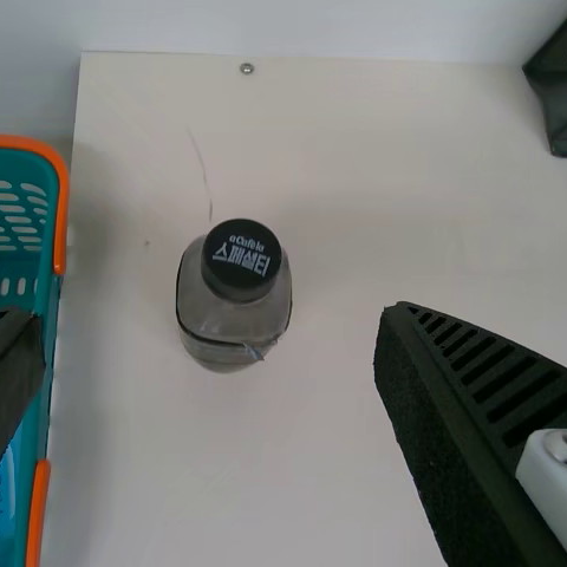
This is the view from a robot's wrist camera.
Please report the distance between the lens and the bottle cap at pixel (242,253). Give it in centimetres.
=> 22.2
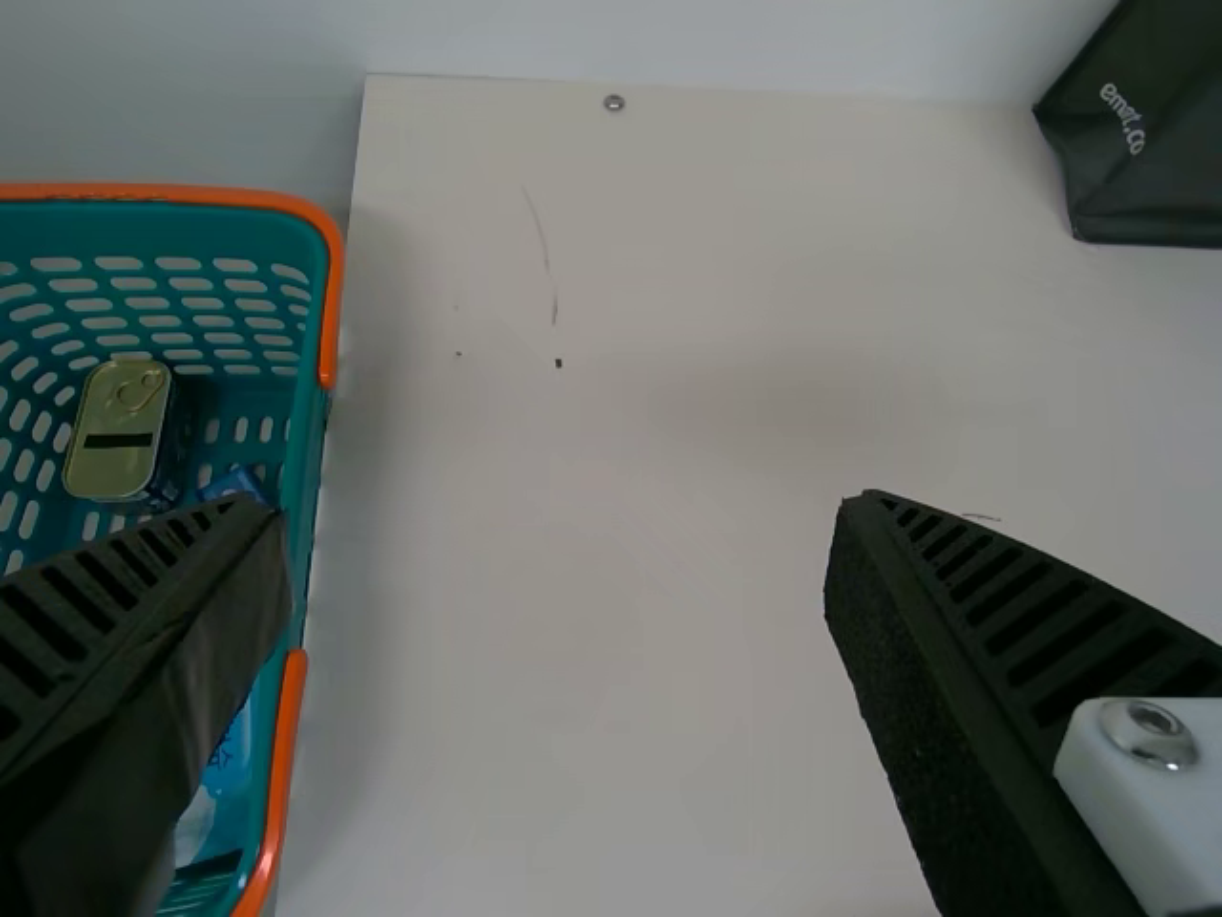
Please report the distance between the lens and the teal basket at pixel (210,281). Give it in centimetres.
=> 45.4
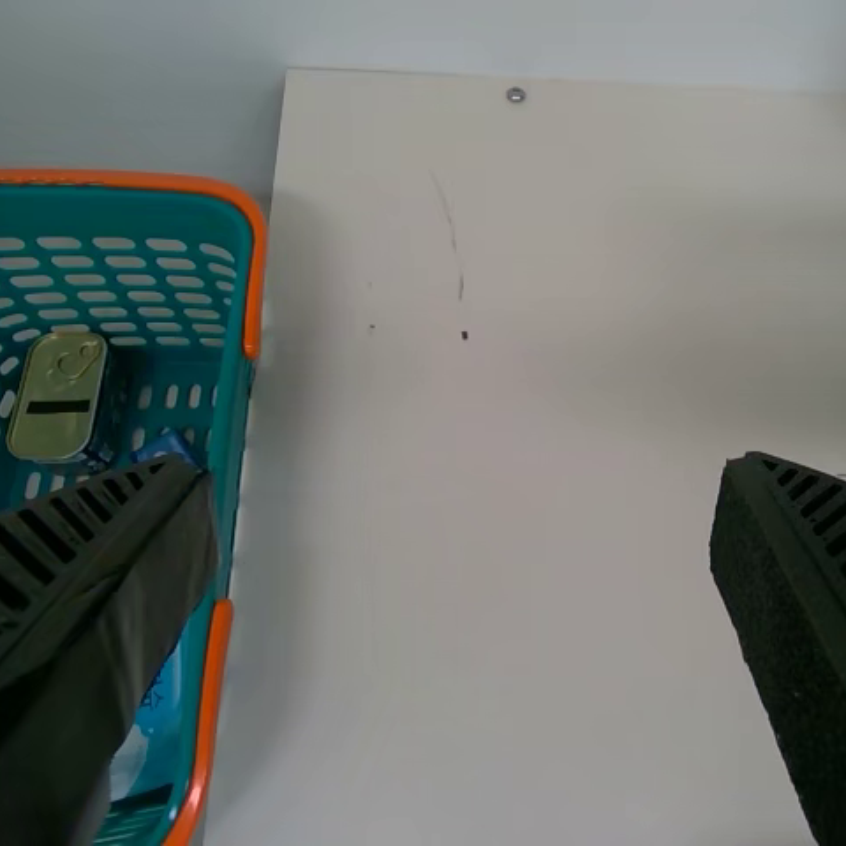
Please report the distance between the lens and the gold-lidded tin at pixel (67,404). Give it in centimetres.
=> 48.5
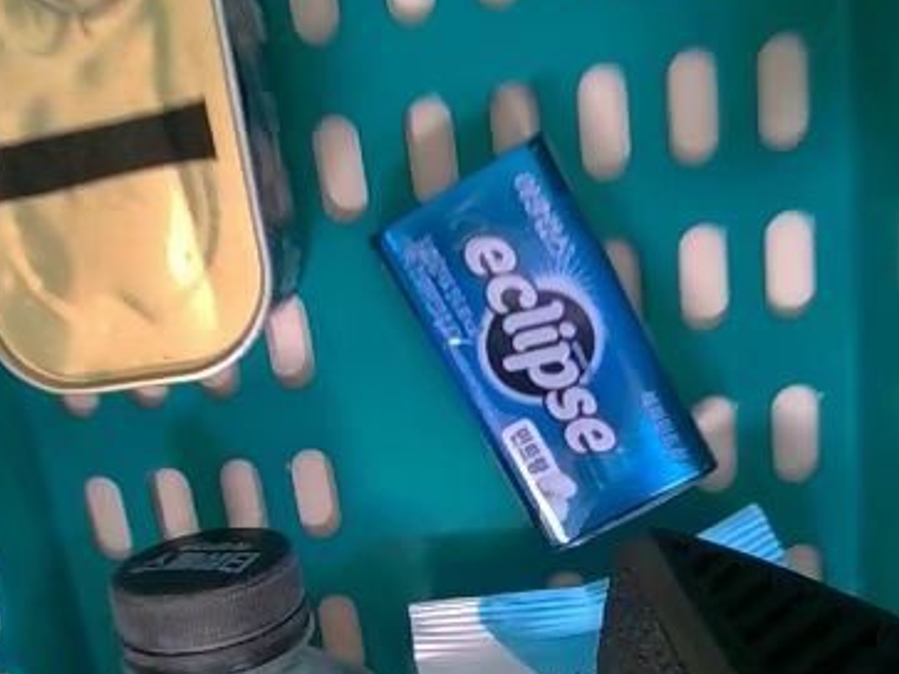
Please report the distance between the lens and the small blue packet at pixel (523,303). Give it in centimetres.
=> 18.9
